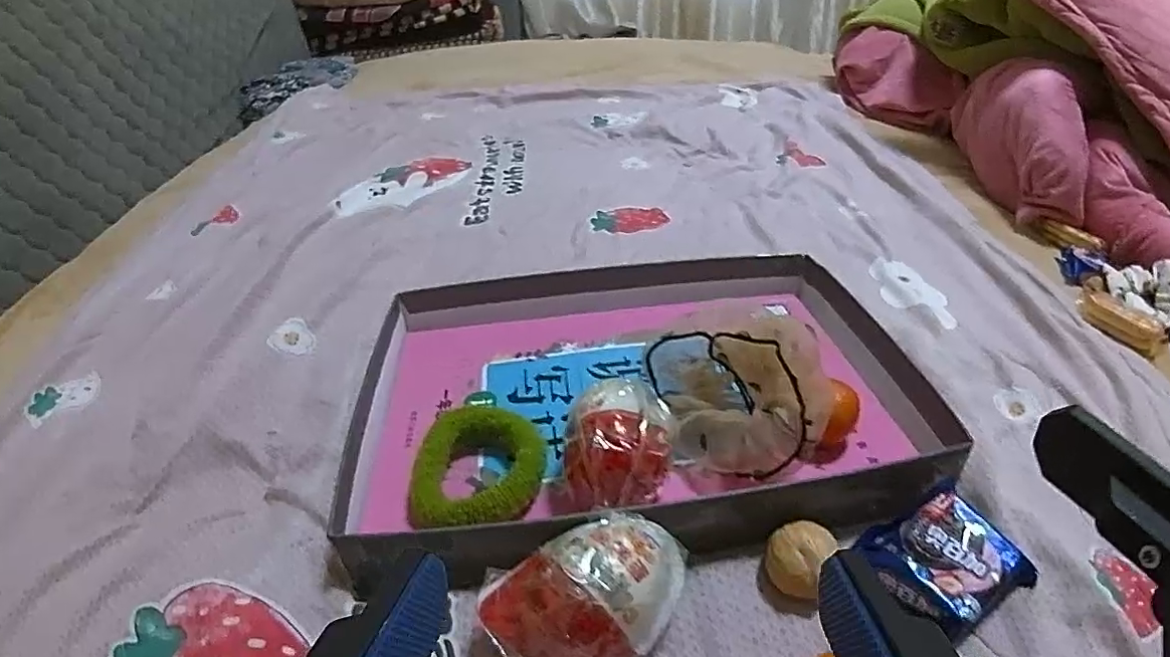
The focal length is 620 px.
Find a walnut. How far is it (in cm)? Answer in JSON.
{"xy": [802, 560], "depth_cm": 24.5}
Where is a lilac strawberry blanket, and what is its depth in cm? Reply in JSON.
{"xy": [549, 158], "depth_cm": 68.2}
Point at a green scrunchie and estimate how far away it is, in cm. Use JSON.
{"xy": [475, 464], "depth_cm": 31.3}
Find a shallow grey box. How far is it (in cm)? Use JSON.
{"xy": [891, 354], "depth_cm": 35.0}
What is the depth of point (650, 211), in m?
0.58
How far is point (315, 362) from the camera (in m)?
0.38
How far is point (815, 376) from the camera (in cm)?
27.3
